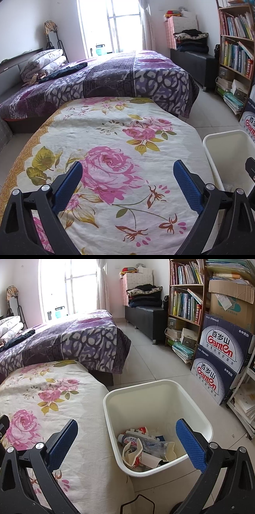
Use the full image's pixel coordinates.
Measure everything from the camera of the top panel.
the spot at x=115, y=42 behind the spot at x=157, y=227 (depth) (millimeters): 1955
the floral-covered table near x=99, y=137/the spot at x=212, y=96 closer to camera: floral-covered table near x=99, y=137
the spot at x=79, y=220 distance from lens (millimeters): 171
the spot at x=115, y=42 → the floral-covered table near x=99, y=137 length (millimeters): 2554
distance camera to the spot at x=177, y=54 (millimeters): 1672
depth reading for the spot at x=62, y=126 (millimeters): 417
the spot at x=151, y=127 camera depth (millimeters): 357
estimated 3D distance, the spot at x=79, y=220 to the spot at x=151, y=127 (millimeters): 309
